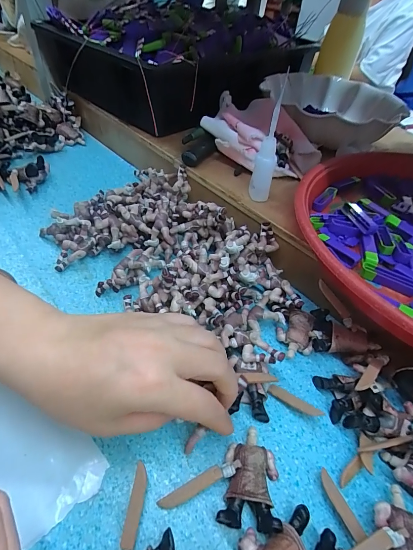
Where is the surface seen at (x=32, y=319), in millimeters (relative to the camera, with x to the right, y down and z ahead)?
(-107, 27, 186)

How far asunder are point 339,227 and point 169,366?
0.742 ft

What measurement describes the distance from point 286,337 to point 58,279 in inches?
9.71

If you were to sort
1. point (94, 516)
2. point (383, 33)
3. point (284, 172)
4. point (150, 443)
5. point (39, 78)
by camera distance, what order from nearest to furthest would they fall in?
point (94, 516) → point (150, 443) → point (284, 172) → point (39, 78) → point (383, 33)

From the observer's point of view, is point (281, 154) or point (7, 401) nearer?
point (7, 401)

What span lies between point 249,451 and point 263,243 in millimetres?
197

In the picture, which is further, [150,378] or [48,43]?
[48,43]

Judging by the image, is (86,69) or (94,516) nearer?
(94,516)

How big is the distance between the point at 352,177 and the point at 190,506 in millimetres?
379

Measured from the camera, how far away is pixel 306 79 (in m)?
0.548

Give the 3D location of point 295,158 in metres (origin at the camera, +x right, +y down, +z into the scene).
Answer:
(0.119, -0.155, 0.403)

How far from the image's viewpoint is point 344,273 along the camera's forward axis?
0.749 ft

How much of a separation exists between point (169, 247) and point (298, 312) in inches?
6.08

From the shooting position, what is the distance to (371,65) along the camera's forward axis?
1079mm

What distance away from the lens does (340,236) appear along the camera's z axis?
303 mm

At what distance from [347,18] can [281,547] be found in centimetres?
70.3

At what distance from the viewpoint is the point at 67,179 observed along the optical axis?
46.1cm

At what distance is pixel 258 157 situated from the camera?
32.4 cm

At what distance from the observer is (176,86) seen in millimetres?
405

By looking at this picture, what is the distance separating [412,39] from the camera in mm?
1043

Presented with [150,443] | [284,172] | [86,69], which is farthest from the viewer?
[86,69]

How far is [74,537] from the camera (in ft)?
0.618

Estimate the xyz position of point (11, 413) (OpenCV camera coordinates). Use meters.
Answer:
(-0.150, 0.106, 0.232)
